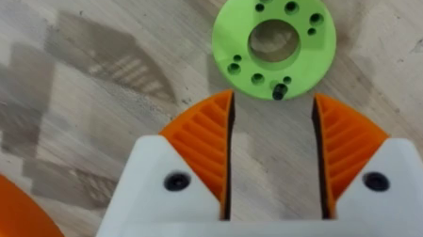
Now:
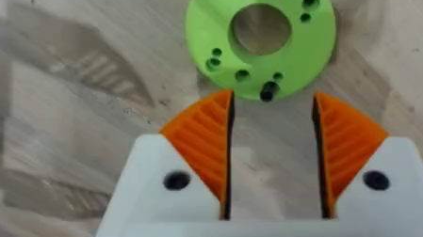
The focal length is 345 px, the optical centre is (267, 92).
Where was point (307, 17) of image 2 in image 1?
[313, 31]
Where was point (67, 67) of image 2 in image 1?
[103, 68]
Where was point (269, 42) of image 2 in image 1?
[280, 51]
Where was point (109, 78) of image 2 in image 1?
[140, 79]
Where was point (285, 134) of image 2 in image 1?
[290, 131]
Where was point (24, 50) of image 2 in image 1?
[68, 53]
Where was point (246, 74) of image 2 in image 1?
[260, 77]
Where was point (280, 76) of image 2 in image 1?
[289, 79]
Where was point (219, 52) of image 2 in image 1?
[239, 58]
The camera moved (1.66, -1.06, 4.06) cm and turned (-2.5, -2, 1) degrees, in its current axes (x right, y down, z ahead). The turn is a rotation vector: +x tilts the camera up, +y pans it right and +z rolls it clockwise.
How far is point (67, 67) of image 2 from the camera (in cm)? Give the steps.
Match in image 1: (103, 68)
Lens distortion: small
Without the rotation = (103, 68) rotated by (2.5, 2, -1) degrees = (116, 56)
Parallax in x = 116 - 67 = 49 px
Pixels from centre = 116 - 267 = -151 px
Depth = (focal length × move right - pixels from centre × move ahead) / parallax = (345 × 1.66 - (-151) × 4.06) / 49 = (572.7 - (-613.06)) / 49 = 1185.76 / 49 = 24.2 cm
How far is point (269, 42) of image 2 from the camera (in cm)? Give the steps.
Match in image 1: (280, 51)
Lens distortion: small
Without the rotation = (280, 51) rotated by (2.5, 2, -1) degrees = (291, 35)
Parallax in x = 291 - 269 = 22 px
Pixels from centre = 291 - 267 = 24 px
Depth = (focal length × move right - pixels from centre × move ahead) / parallax = (345 × 1.66 - 24 × 4.06) / 22 = (572.7 - 97.44) / 22 = 475.26 / 22 = 21.6 cm
